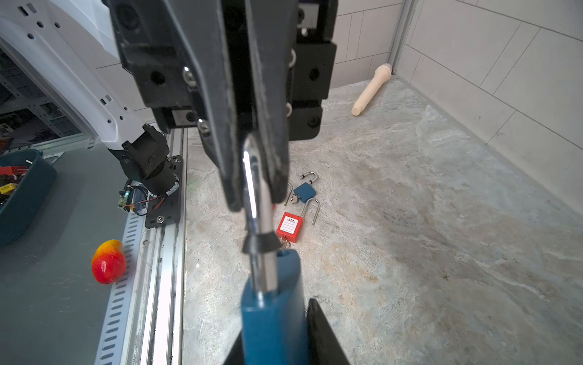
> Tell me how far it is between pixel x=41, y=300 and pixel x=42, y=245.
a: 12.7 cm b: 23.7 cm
a
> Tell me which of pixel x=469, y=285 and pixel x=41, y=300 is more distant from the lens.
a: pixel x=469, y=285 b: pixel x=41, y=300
b
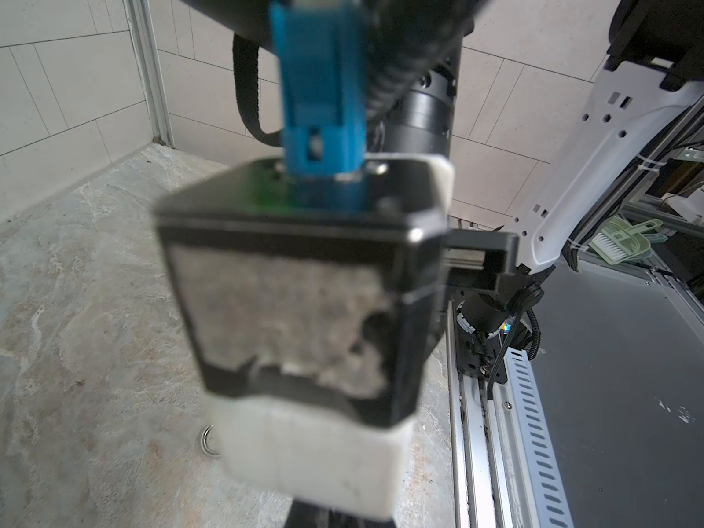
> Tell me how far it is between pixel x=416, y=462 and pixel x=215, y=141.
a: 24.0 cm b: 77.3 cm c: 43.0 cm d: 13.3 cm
b
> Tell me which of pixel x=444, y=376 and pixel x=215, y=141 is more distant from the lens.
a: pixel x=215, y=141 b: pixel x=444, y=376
a
